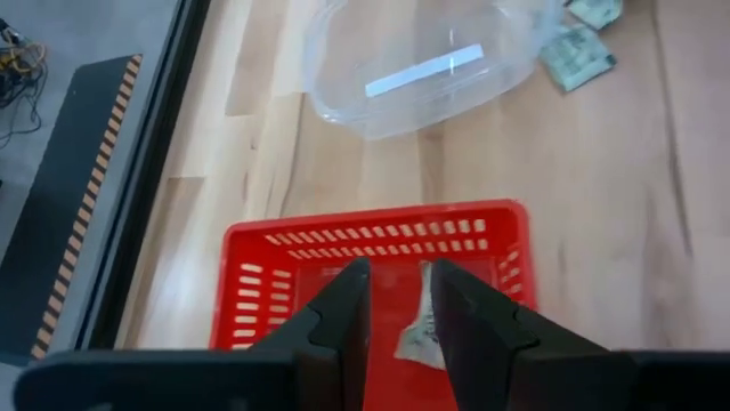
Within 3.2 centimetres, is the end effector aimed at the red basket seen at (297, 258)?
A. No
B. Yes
A
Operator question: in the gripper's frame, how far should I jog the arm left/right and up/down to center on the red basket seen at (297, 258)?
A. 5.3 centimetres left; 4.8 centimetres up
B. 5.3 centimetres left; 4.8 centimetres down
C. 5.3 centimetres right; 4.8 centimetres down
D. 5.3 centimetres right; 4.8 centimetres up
B
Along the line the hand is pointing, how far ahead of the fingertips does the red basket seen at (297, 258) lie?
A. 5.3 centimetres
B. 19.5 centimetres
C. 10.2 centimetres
C
